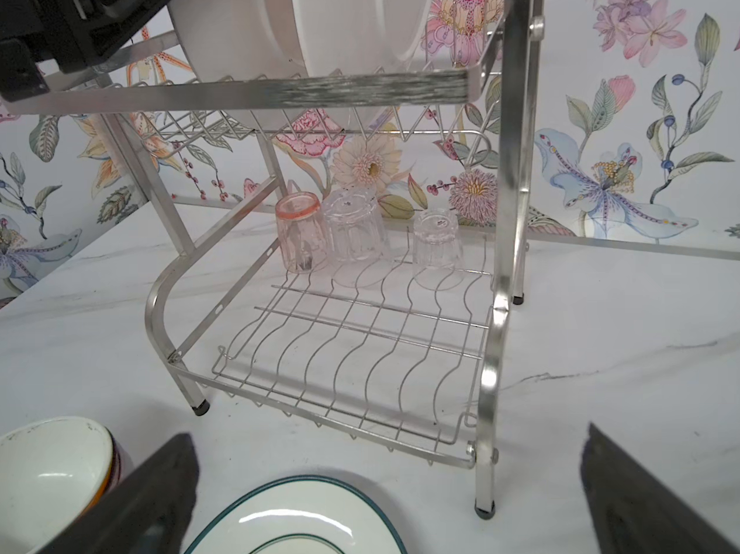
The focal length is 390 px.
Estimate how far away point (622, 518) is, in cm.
8.0
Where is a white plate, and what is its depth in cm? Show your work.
Position in the image: (304, 540)
Edge pixels: (196, 537), (398, 537)
Size in the image = 398 - 196 = 202 px
Physical size: about 16.7 cm
Distance = focal length * physical size / size in the image = 390 * 16.7 / 202 = 32.2 cm
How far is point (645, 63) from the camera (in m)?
0.463
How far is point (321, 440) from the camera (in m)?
0.387
